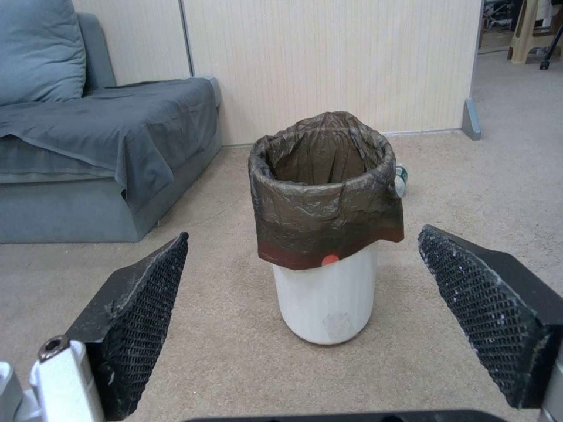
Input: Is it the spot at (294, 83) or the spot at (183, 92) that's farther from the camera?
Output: the spot at (294, 83)
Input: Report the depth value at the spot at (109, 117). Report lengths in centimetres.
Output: approximately 85 cm
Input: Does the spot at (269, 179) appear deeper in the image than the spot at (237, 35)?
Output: no
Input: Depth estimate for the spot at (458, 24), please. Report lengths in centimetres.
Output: approximately 121 cm
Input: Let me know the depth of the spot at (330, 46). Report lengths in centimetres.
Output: approximately 133 cm
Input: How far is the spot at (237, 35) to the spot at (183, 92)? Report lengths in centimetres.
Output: approximately 40 cm
